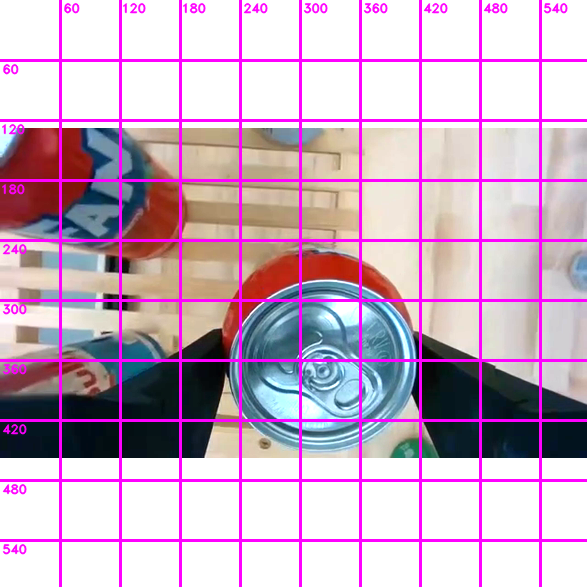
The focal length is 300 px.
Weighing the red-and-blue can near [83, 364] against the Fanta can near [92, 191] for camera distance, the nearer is the Fanta can.
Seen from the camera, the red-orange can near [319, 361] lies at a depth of 87mm.
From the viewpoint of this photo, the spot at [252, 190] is 208mm away.
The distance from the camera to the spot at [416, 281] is 375mm.
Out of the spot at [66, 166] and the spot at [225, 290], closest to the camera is the spot at [66, 166].
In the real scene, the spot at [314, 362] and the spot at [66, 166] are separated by 104mm, point to point.
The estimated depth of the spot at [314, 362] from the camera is 87mm.
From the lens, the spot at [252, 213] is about 207mm away.
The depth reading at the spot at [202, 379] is 78mm.
